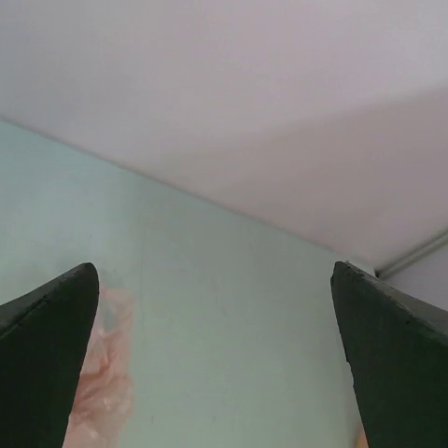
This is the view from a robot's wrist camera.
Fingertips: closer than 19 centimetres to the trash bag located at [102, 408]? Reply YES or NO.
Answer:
NO
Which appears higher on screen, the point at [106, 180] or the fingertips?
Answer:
the point at [106, 180]
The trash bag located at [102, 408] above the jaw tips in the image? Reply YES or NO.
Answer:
NO
